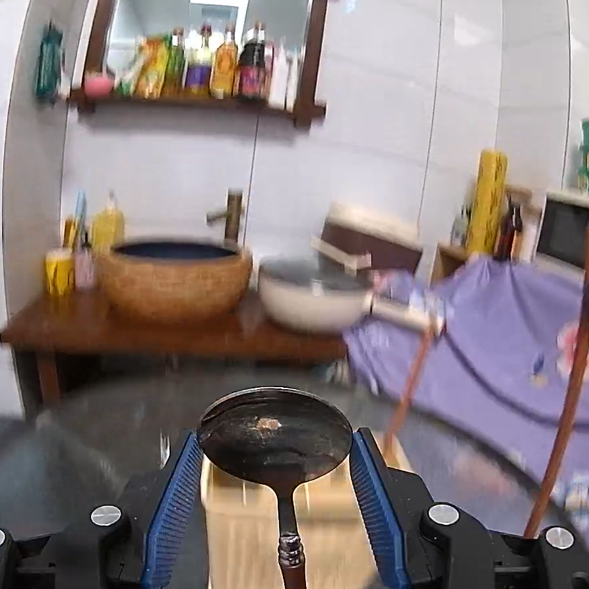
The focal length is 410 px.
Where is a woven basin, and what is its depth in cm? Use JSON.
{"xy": [176, 279], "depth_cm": 81.2}
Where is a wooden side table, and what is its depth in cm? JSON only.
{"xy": [173, 335], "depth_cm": 84.5}
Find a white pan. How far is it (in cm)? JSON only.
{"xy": [318, 302], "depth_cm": 87.1}
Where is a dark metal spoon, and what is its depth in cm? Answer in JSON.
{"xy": [276, 434], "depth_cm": 11.9}
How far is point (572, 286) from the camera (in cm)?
83.4
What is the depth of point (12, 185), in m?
0.732
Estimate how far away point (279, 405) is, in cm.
12.1
